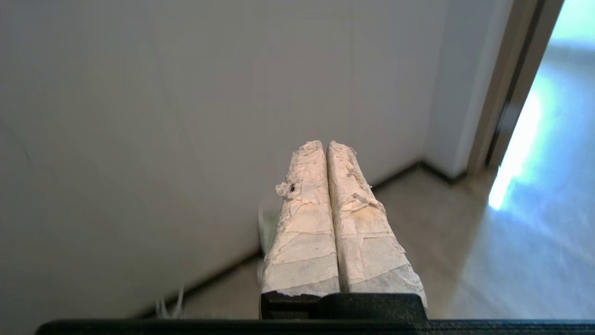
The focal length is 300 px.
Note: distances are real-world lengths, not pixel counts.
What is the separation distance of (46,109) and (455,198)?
4.397 feet

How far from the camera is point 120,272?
2.719ft

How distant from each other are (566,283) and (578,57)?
2.149 metres

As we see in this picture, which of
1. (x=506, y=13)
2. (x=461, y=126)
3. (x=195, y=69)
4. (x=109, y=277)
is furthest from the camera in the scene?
(x=461, y=126)

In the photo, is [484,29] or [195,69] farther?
[484,29]

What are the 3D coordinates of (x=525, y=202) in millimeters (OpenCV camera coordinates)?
(911, 128, 1187)

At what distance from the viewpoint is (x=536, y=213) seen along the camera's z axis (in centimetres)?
113.5

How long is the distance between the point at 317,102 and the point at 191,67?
0.384 metres

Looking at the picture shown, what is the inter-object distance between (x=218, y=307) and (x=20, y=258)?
534mm

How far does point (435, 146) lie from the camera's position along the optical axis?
4.297 ft

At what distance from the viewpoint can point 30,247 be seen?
26.62 inches

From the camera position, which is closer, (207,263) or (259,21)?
(259,21)

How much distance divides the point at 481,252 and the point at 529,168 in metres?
0.589

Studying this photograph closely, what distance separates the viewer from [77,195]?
0.677m

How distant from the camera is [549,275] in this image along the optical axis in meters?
0.938

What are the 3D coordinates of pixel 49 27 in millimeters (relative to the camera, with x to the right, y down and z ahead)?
(-433, -250, 523)

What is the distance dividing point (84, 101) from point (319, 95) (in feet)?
1.924

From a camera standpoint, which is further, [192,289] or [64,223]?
[192,289]

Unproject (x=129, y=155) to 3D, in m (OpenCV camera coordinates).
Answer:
(-0.389, -0.034, 0.696)

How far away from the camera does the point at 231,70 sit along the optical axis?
0.729 meters

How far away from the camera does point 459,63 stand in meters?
1.068

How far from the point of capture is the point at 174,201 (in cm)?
81.6

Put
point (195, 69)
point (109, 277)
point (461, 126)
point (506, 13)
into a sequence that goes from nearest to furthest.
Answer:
point (195, 69) → point (109, 277) → point (506, 13) → point (461, 126)
